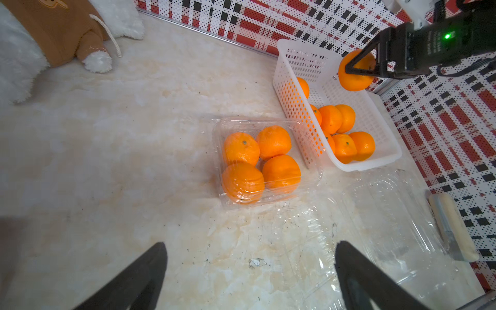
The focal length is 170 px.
Along the approach direction, how far is the container at x=228, y=126 past the fingertips?
313 millimetres

Give the horizontal offset in the image from the fingertips to the container at x=228, y=126.
left 50 millimetres

